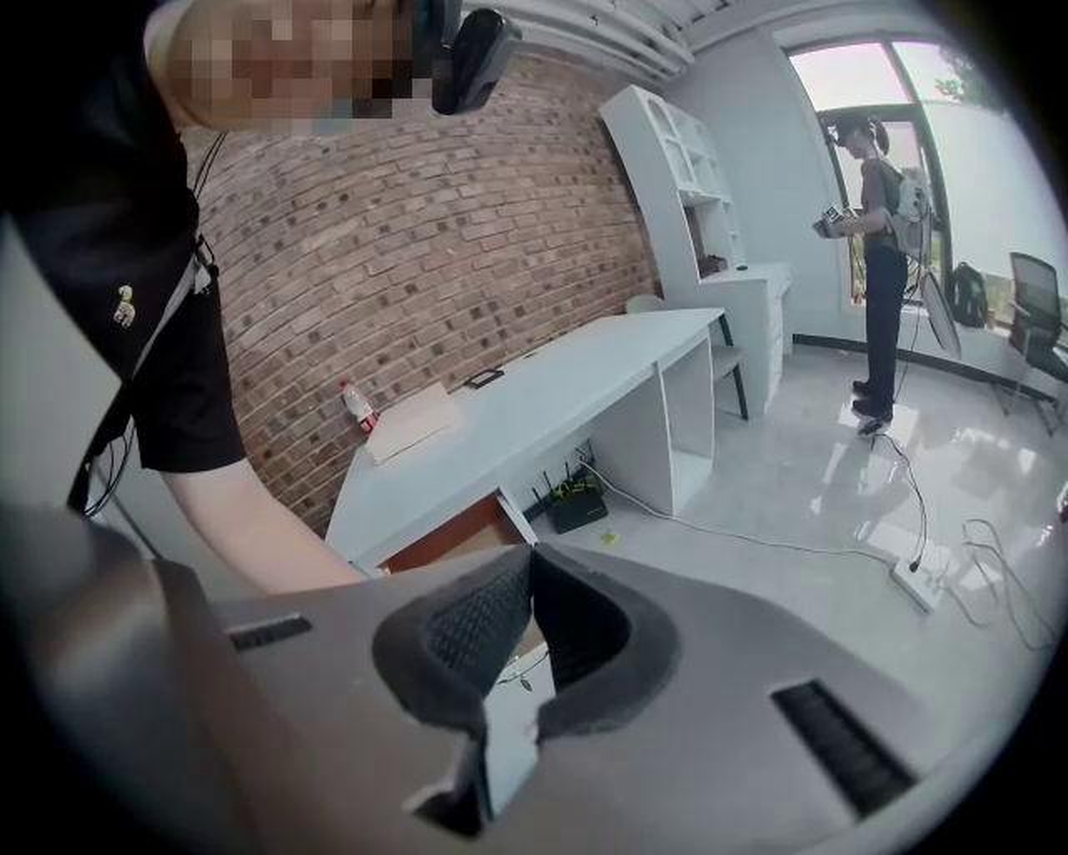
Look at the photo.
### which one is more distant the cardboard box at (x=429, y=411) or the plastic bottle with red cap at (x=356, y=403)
the plastic bottle with red cap

